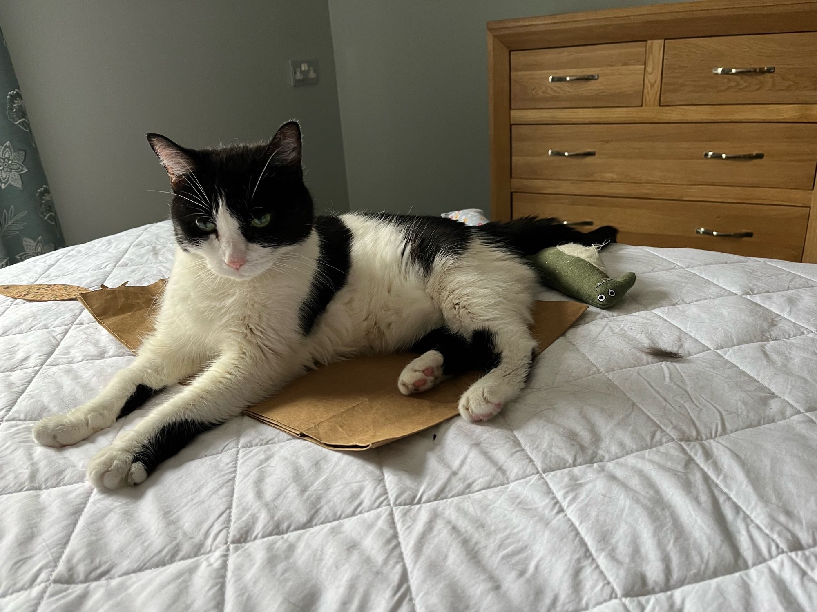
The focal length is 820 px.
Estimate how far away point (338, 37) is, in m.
2.49
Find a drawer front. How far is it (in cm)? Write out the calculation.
Location: (679, 222)
Edges: (513, 203), (804, 235)
Size in pixels = √((804 − 513)² + (235 − 203)²) = 293 px
Real size ≈ 66.0 cm
Depth = focal length × real size / size in pixels = 820 × 66.0 / 293 = 184.7 cm
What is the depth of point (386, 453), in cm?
86.0
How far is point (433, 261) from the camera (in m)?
1.12
